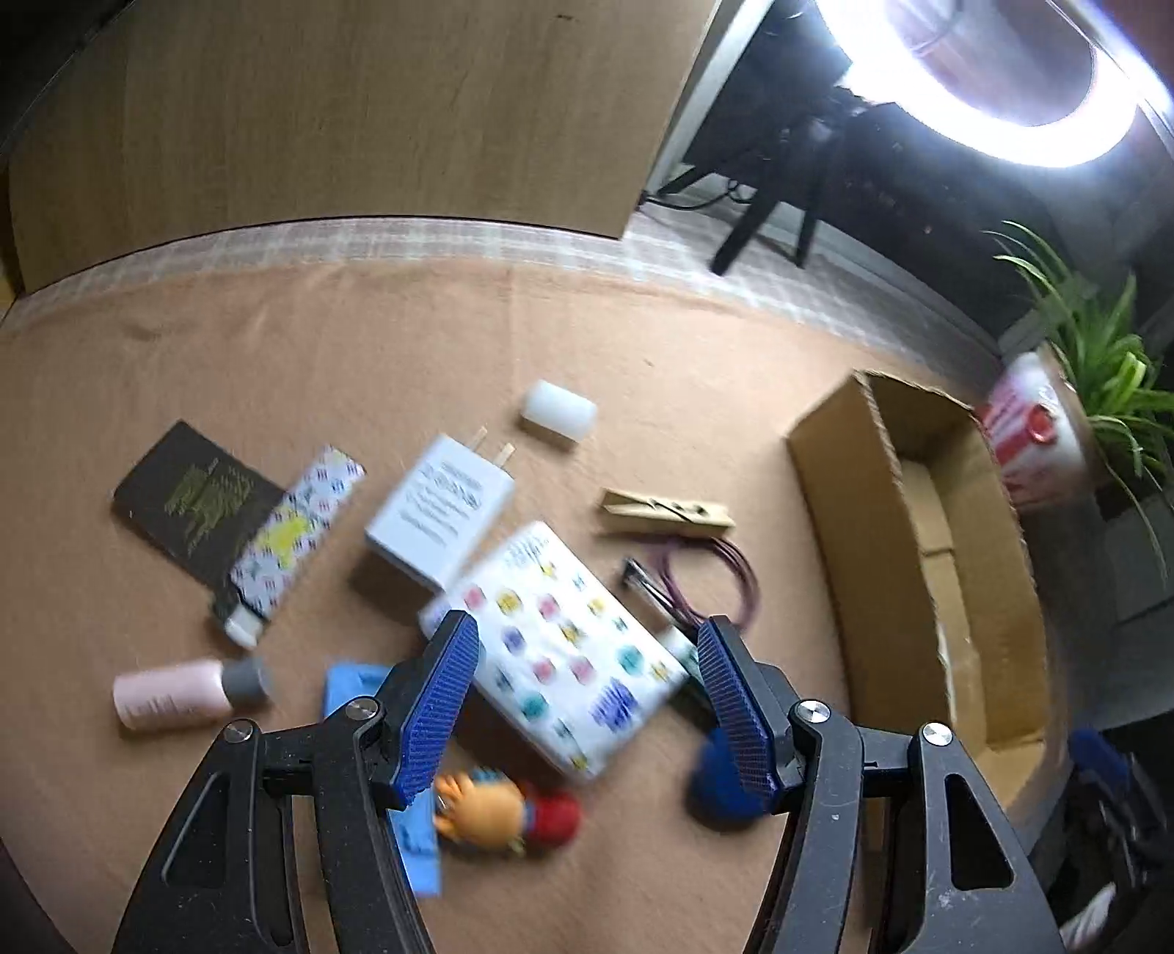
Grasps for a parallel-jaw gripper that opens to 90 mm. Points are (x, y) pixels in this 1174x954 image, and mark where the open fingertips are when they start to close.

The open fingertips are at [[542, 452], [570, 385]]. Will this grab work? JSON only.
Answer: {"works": true}

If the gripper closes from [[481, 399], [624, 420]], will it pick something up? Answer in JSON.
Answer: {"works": true}

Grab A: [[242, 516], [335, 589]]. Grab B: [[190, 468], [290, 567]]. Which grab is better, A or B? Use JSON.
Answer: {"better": "A", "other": "finger_hits_object"}

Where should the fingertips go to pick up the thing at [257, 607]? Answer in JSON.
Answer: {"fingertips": [[251, 516], [332, 581]]}

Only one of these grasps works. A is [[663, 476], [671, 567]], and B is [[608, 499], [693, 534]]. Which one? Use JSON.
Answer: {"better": "A", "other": "too_narrow"}

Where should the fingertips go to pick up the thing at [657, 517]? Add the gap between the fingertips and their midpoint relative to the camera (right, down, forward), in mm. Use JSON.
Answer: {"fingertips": [[662, 482], [666, 558]], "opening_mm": 35, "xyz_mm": [32, 8, 192]}

